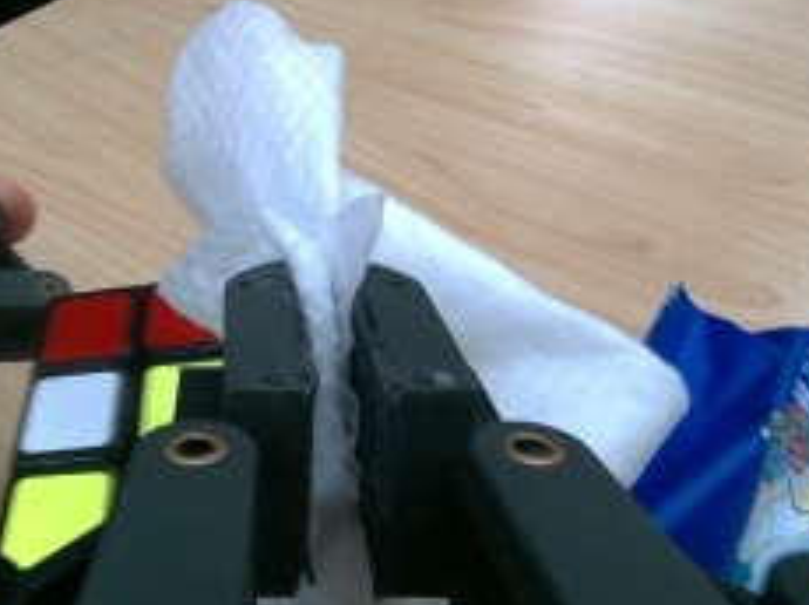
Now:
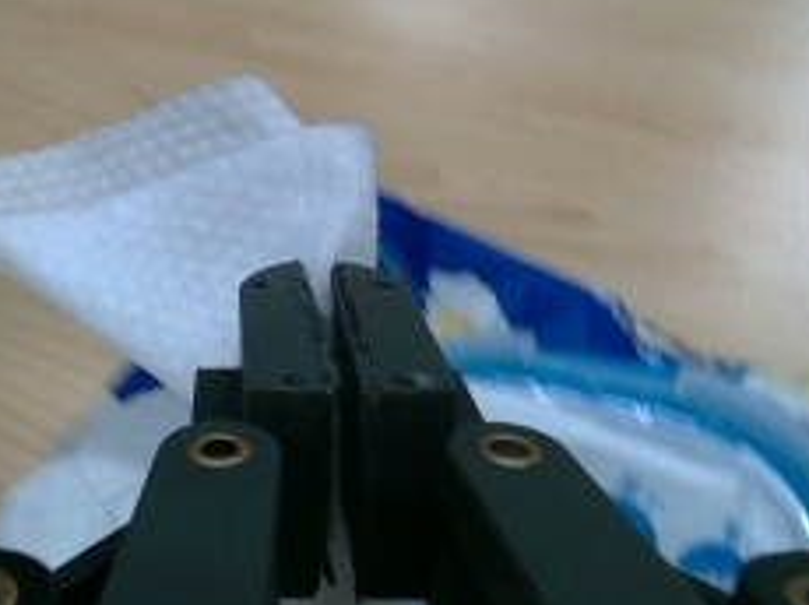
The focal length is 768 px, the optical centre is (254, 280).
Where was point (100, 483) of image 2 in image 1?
hidden
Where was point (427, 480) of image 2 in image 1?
on the gripper
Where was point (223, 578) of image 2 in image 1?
on the gripper
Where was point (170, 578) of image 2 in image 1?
on the gripper
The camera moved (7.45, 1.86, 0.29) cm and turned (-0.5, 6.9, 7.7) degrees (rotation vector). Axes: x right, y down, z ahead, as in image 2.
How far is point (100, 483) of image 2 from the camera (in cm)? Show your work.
Same point in image 1: hidden, so can't triangulate
Depth: about 18.7 cm
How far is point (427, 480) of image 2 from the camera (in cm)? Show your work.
Same point in image 1: it moves with the camera, so can't triangulate
Depth: about 7.3 cm
